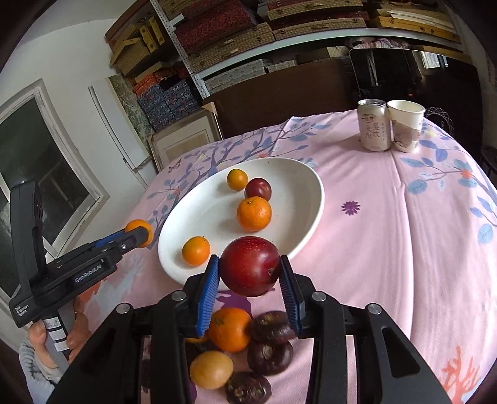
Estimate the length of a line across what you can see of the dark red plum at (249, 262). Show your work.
Real size: about 4.0 cm
Edges: (247, 297), (251, 236)
Size in pixels = sqrt((251 - 247)^2 + (297 - 236)^2) = 61 px
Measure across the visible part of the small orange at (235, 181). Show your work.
Real size: about 3.8 cm
Edges: (231, 189), (242, 170)
Size in pixels = sqrt((242 - 231)^2 + (189 - 170)^2) = 22 px
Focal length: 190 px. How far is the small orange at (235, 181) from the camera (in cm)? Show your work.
Distance from the camera = focal length * real size / size in pixels = 190 * 3.8 / 22 = 32.8 cm
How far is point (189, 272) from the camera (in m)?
0.233
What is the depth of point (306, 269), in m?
0.195
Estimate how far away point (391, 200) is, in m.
0.204
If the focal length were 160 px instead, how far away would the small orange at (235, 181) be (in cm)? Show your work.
Distance from the camera = focal length * real size / size in pixels = 160 * 3.8 / 22 = 27.6 cm
